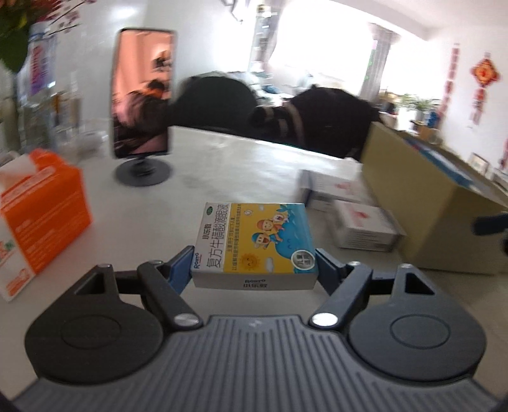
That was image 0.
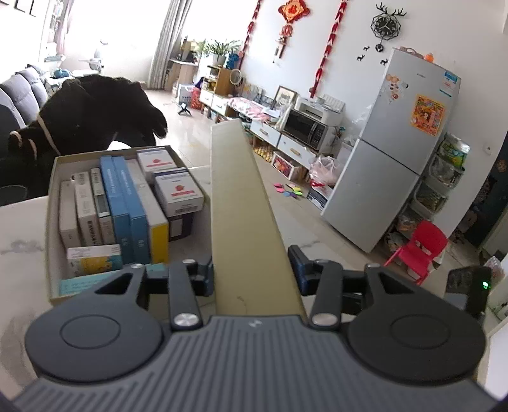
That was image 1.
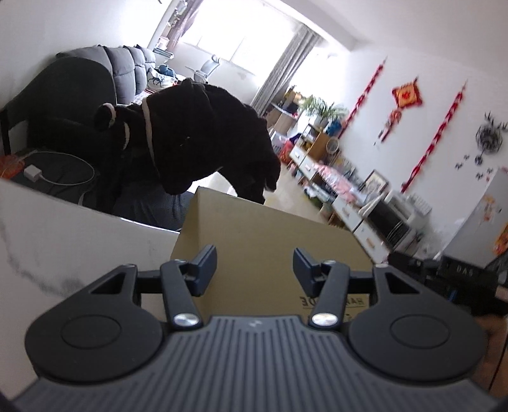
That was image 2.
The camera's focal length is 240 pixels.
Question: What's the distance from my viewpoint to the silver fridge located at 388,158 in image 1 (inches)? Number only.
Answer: 55.9

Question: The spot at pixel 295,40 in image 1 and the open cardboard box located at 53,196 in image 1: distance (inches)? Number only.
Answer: 113.2

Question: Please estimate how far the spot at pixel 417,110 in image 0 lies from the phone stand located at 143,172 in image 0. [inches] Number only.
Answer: 149.5

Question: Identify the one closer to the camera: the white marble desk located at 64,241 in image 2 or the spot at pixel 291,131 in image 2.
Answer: white marble desk located at 64,241 in image 2

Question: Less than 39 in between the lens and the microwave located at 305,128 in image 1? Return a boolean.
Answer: False

